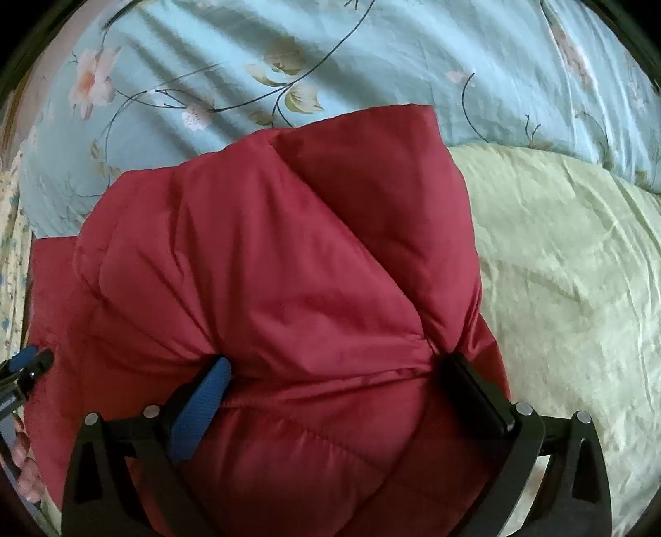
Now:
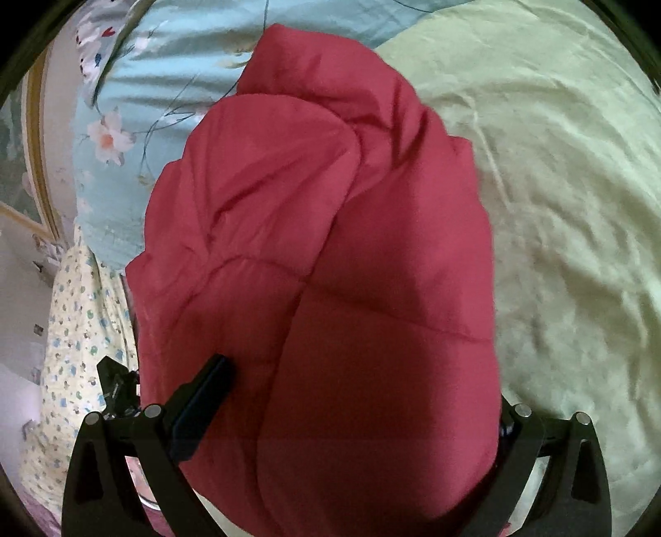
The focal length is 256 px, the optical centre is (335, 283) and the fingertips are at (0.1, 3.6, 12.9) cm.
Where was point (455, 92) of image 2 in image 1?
[487, 258]
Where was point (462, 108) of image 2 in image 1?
[485, 278]
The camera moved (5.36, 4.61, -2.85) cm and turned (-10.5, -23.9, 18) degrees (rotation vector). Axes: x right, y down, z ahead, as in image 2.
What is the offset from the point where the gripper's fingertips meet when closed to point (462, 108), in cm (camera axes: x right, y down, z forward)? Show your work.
Match in image 1: (485, 278)
Lens distortion: noticeable, but triangulation still works here
Corrected for the turn = (485, 278) rotated by (10.5, 23.9, -18) degrees = (678, 121)
Disparity in x = 678 − 462 = 216 px
Pixels from centre = 678 − 335 = 343 px
Depth = (focal length × move right − pixels from centre × move ahead) / disparity = (256 × 5.36 − 343 × (-2.85)) / 216 = (1372.16 − (-977.55)) / 216 = 2349.71 / 216 = 10.9 cm
Right of the camera ≈ 7.4 cm
Down from the camera ≈ -10.2 cm
From the fingertips = (right, down, depth) − fingertips = (7.4, -10.2, 10.9) − (0.1, 3.6, 12.9) = (7.3, -13.8, -2.0) cm
Would closing now pinch that exact spot? no
